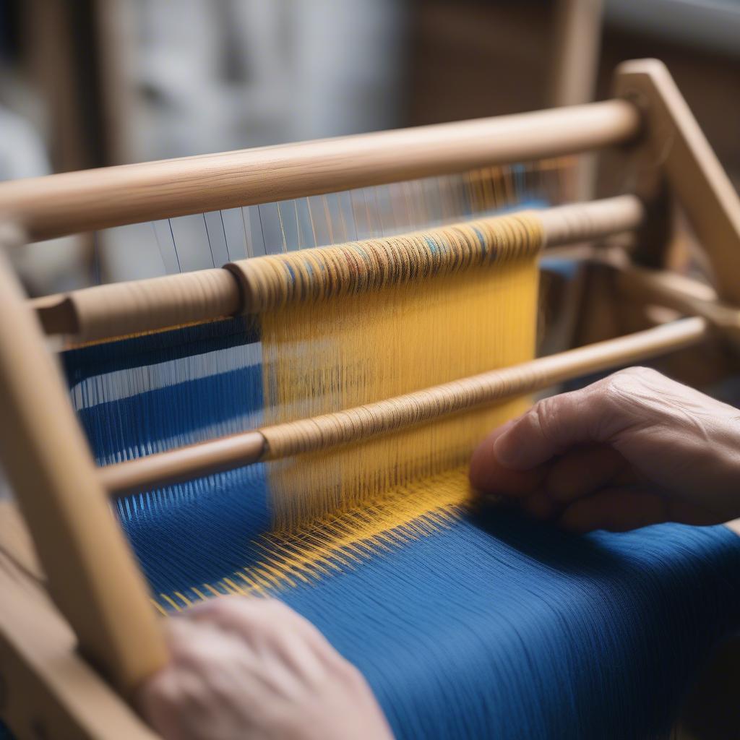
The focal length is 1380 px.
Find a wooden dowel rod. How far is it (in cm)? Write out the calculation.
Location: (231, 298)
Edges: (40, 319), (644, 213)
Span in pixels = sqrt((644 - 40)**2 + (319 - 213)**2) = 613 px
Real span ~ 36.0 cm
Depth = focal length * real span / span in pixels = 1380 * 36.0 / 613 = 81.0 cm
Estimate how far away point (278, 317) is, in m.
0.84
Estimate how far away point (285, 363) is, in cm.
85.2
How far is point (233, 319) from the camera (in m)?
0.84
